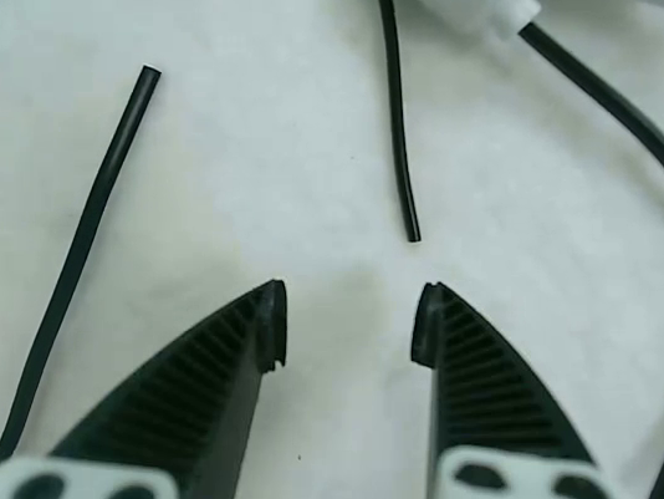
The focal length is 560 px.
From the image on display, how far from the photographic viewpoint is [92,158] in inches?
6.60

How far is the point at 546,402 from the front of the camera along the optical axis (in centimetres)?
9.5

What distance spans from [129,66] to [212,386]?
0.360 ft

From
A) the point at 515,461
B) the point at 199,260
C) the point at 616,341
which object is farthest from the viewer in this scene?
the point at 199,260

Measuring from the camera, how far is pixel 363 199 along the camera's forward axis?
15.2cm

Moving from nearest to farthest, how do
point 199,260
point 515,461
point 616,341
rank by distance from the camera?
point 515,461
point 616,341
point 199,260

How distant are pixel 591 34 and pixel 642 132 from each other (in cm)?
2.8

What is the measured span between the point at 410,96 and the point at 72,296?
11.6 cm

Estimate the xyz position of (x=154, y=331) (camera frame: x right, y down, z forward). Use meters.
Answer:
(-0.052, 0.024, 0.165)

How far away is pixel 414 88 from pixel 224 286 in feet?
0.25

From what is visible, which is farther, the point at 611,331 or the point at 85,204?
the point at 85,204

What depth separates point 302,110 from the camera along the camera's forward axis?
155 mm

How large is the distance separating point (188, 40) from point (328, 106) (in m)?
0.05

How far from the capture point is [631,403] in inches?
5.55

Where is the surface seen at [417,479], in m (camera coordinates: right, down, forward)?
(0.023, 0.061, 0.151)

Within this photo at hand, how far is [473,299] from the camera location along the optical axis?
0.15 metres

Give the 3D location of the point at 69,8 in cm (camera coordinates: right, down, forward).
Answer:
(-8.0, -7.4, 16.8)

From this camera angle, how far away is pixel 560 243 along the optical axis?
0.470 feet

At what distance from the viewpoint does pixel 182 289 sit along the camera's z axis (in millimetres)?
163

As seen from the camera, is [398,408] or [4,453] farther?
[4,453]

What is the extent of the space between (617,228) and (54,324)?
16.0 centimetres

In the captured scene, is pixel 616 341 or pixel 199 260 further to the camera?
pixel 199 260

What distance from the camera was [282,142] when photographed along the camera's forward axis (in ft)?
0.51
